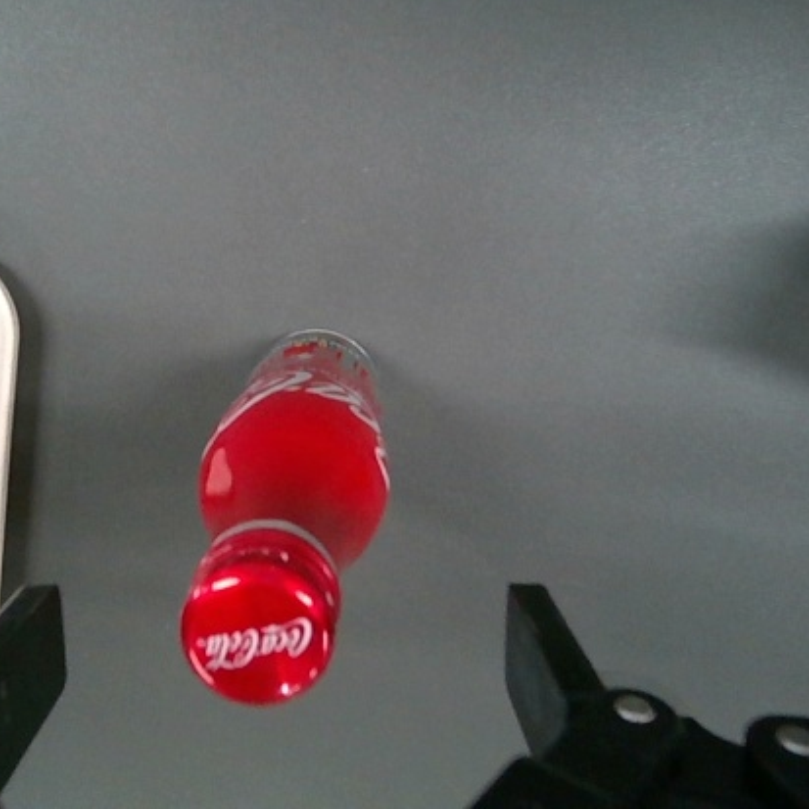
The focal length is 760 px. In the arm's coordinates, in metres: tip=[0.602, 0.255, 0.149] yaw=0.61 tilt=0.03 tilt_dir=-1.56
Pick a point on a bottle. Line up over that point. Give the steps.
Bottle: pixel (296, 471)
Going straight down, the gripper lands at: (277, 598)
Gap right in the image ≈ 0.003 m
Gap up in the image ≈ 0.018 m
Image right, in the arm's axes = (cos(yaw), sin(yaw)) = (cos(0.61), sin(0.61)) = (0.820, 0.573)
Image up, in the arm's axes = (-sin(yaw), cos(yaw)) = (-0.573, 0.820)
Move = gap right × image right + gap up × image up = 0.003 × (0.820, 0.573) + 0.018 × (-0.573, 0.820) = (-0.008, 0.016) m
Goal = tip + move = (0.602, 0.255) + (-0.008, 0.016) = (0.594, 0.271) m
Distance to move = √((-0.008)² + 0.016²) = 0.018 m
Lined up before moving (within 0.02 m)? 0.018 < 0.02, so yes
